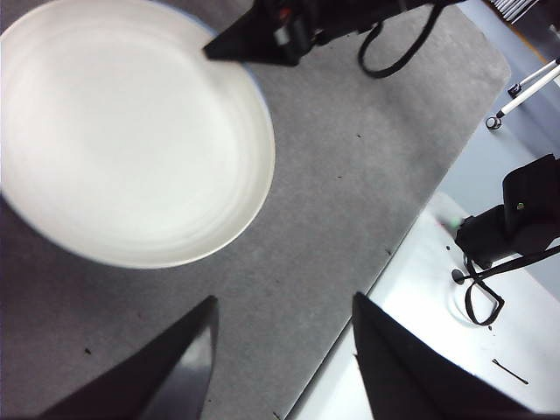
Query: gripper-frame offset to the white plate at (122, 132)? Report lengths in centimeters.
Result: 12.6 cm left / 2.0 cm up / 20.0 cm forward.
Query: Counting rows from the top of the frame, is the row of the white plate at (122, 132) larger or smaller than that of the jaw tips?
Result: Smaller.
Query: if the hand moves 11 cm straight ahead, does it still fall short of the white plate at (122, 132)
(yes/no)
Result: Yes.
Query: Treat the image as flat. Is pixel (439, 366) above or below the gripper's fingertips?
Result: Below.
